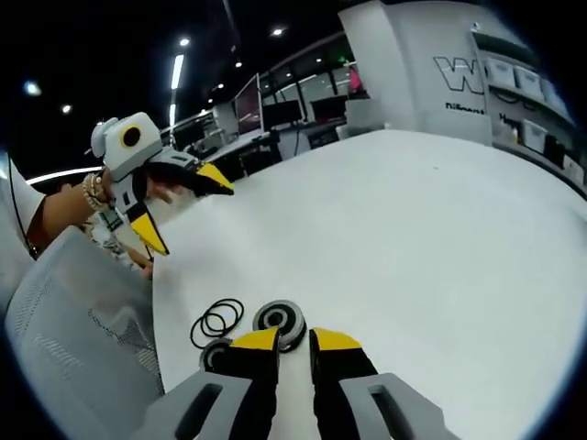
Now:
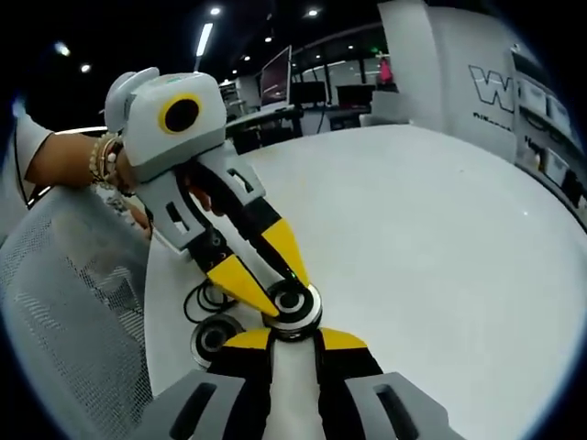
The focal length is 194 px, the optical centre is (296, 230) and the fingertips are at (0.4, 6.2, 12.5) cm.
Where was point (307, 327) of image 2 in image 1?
[294, 340]
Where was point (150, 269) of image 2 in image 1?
[155, 301]
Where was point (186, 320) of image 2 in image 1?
[193, 346]
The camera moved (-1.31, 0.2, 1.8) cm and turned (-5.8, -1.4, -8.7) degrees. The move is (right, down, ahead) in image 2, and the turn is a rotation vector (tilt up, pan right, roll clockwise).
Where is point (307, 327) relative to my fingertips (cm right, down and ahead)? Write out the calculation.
Match in image 1: (294, 340)
Lens distortion: too large to triangulate
Depth ≈ 10.9 cm
Right of the camera ≈ 0.6 cm
Down from the camera ≈ 6.0 cm
From the fingertips = (right, down, depth) - fingertips = (0.6, 6.0, 10.9) - (0.4, 6.2, 12.5) = (0.2, -0.2, -1.6) cm
If I closed now, would that point be between the fingertips? yes
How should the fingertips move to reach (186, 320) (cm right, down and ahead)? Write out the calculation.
Match in image 1: (193, 346)
Lens distortion: too large to triangulate
Depth ≈ 13.5 cm
Right of the camera ≈ -9.5 cm
Down from the camera ≈ 7.7 cm
From the fingertips = (right, down, depth) - fingertips = (-9.5, 7.7, 13.5) - (0.4, 6.2, 12.5) = (-9.9, 1.5, 1.0) cm
If I closed now, would that point be between the fingertips? no
